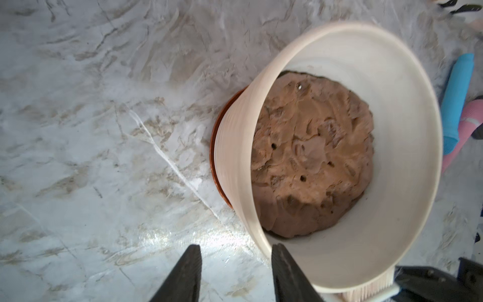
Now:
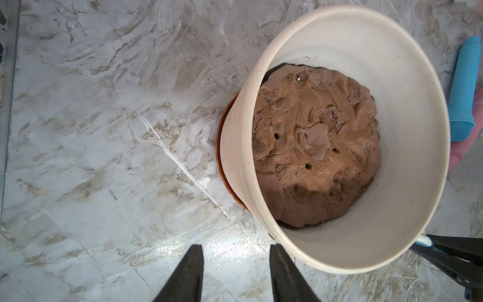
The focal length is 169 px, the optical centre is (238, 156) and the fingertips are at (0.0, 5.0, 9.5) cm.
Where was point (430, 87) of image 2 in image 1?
[428, 112]
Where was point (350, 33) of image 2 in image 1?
[357, 48]
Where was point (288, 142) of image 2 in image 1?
[284, 153]
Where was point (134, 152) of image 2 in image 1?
[122, 149]
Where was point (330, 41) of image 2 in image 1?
[335, 54]
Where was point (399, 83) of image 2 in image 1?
[399, 102]
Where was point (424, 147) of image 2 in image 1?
[415, 169]
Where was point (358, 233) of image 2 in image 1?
[345, 247]
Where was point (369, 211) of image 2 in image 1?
[358, 225]
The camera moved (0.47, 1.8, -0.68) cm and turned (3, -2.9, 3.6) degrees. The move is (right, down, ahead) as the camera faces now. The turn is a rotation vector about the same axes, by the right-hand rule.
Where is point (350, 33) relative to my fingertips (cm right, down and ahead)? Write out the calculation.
In image 1: (357, 48)
Lens distortion: small, but non-square pixels can throw off triangulation
Estimated depth ≈ 15.7 cm
Right of the camera ≈ 10.4 cm
Down from the camera ≈ -10.7 cm
From the fingertips = (right, down, depth) − fingertips = (10.4, -10.7, 15.7) − (0.0, 5.0, 9.5) = (10.4, -15.7, 6.2) cm
Between the fingers? no
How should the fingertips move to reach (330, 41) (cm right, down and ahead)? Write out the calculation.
In image 1: (335, 54)
Lens distortion: small, but non-square pixels can throw off triangulation
Estimated depth ≈ 17.0 cm
Right of the camera ≈ 9.3 cm
Down from the camera ≈ -10.8 cm
From the fingertips = (right, down, depth) − fingertips = (9.3, -10.8, 17.0) − (0.0, 5.0, 9.5) = (9.3, -15.8, 7.5) cm
Between the fingers? no
